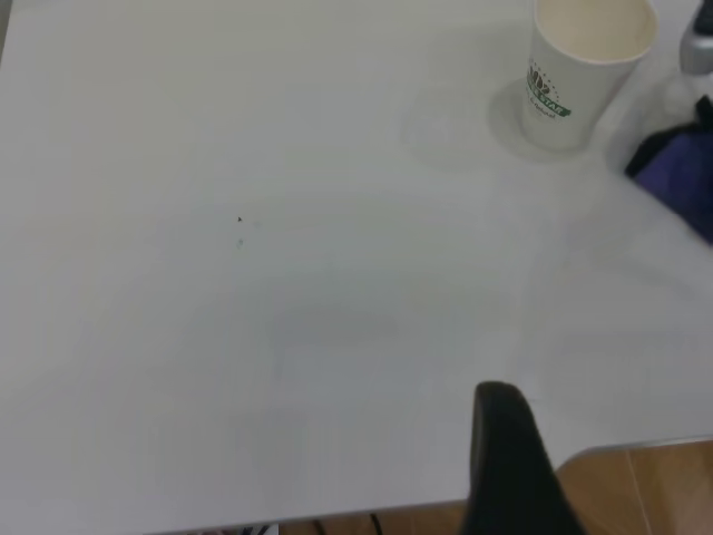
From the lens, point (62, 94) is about 602 mm away.
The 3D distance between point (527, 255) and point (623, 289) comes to 74 mm.
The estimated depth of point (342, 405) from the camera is 478 mm.
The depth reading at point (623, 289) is 514 mm.
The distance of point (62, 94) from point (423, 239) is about 342 mm.
